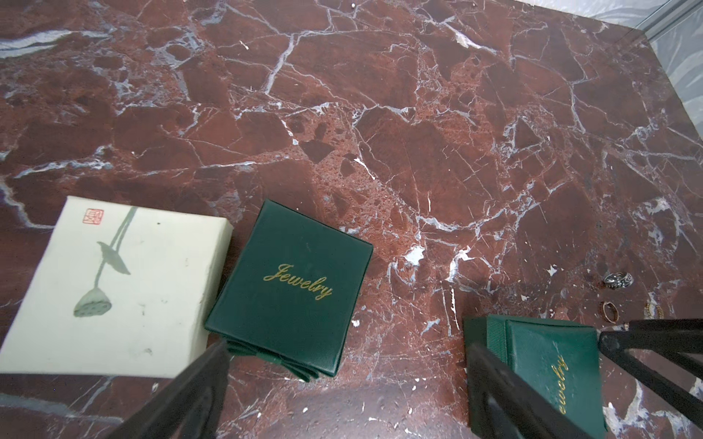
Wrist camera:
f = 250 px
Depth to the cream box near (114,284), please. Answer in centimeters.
Its depth is about 13.8 centimeters.
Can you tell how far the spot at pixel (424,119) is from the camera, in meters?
Around 0.278 meters.
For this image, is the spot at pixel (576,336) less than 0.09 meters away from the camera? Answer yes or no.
No.
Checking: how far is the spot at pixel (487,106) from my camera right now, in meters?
Looks like 0.310 meters.
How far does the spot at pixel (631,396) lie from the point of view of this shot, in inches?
Roughly 9.4 inches.
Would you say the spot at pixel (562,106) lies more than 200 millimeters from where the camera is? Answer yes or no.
Yes.
